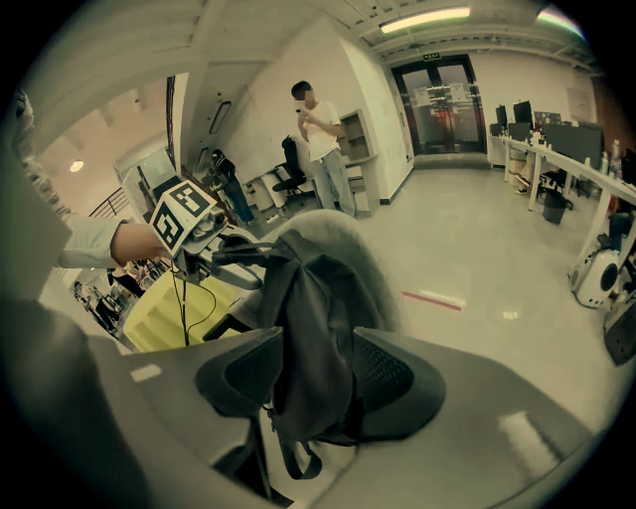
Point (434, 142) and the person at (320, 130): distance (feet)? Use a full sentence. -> The direct distance between point (434, 142) and the person at (320, 130) works out to 11.0 feet.
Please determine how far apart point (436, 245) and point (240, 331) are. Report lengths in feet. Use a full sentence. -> In the real scene, point (436, 245) and point (240, 331) are separated by 4.9 feet, point to point.
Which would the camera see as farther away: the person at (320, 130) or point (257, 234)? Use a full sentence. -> Of the person at (320, 130) and point (257, 234), the one with the larger depth is point (257, 234).
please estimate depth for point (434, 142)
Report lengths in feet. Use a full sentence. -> Seen from the camera, point (434, 142) lies at a depth of 8.4 feet.
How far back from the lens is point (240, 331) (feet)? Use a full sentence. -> In this image, the depth of point (240, 331) is roughly 1.3 feet.
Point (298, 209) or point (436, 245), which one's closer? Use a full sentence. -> Comparing point (436, 245) and point (298, 209), the smaller distance from the camera belongs to point (436, 245).
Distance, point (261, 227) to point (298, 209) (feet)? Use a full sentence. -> distance from point (261, 227) to point (298, 209) is roughly 2.1 feet
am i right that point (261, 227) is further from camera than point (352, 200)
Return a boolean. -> true
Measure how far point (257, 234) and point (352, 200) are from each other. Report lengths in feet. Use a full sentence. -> In the real scene, point (257, 234) and point (352, 200) are separated by 4.5 feet, point to point.
